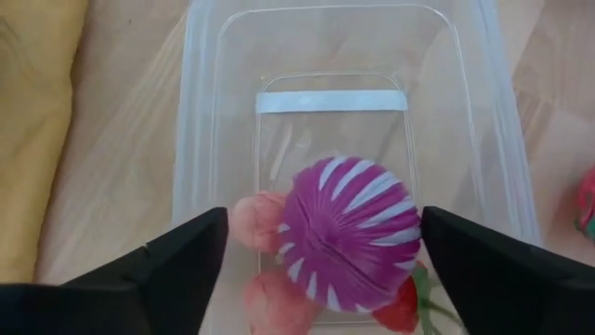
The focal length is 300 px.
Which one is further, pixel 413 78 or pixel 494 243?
pixel 413 78

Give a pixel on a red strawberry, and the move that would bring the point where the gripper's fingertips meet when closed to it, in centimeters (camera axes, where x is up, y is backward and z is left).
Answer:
[403,312], offset (-3.4, -0.2, -2.8)

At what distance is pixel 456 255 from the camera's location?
0.086 meters

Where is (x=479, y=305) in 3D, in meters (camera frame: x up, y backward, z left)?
(-0.035, -0.078, -0.047)

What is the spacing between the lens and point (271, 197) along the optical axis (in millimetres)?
130

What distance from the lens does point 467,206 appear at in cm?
15.2

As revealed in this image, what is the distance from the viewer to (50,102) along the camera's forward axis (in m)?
0.163

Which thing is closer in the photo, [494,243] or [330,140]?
[494,243]

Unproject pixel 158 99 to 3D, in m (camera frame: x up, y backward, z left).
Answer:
(0.040, -0.169, 0.080)

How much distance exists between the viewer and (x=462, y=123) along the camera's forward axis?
0.161 metres

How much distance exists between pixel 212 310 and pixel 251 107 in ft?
0.346

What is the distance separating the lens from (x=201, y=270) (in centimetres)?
8.5

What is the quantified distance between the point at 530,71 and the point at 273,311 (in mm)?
185

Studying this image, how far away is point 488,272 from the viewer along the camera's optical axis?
0.242 feet

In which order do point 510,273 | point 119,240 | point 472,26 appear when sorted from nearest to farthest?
point 510,273, point 119,240, point 472,26

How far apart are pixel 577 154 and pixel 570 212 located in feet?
0.105

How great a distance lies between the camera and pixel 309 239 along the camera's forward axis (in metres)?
0.099

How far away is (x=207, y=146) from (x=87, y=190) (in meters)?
0.068
